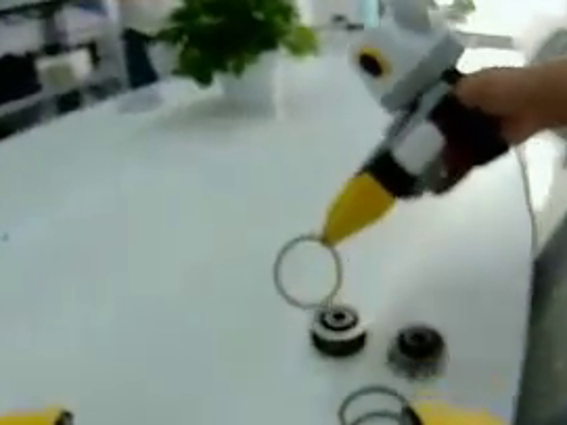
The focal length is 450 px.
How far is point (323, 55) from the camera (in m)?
1.661
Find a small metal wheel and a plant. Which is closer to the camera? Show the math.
Small metal wheel: at (335, 325), depth ≈ 30.4 cm
Plant: at (229, 26), depth ≈ 87.5 cm
Depths: 30.4 < 87.5
Answer: small metal wheel
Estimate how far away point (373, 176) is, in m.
0.261
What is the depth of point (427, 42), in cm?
26.7
